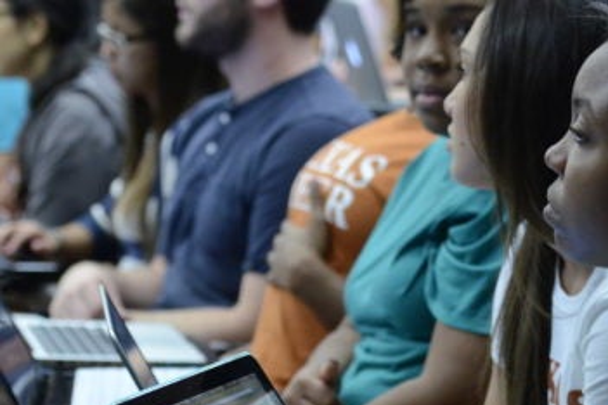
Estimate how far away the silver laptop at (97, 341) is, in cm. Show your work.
Edges: (22, 336), (200, 350)
Real size ~ 20.1 cm
Size in pixels = sqrt((200 - 22)**2 + (350 - 336)**2) = 179 px
Focal length ~ 3690 px
Depth = focal length * real size / size in pixels = 3690 * 20.1 / 179 = 414.4 cm
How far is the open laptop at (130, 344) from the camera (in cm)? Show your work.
Edges: (98, 285), (155, 386)
Real size ~ 10.3 cm
Size in pixels = sqrt((155 - 98)**2 + (386 - 285)**2) = 116 px
Depth = focal length * real size / size in pixels = 3690 * 10.3 / 116 = 327.6 cm
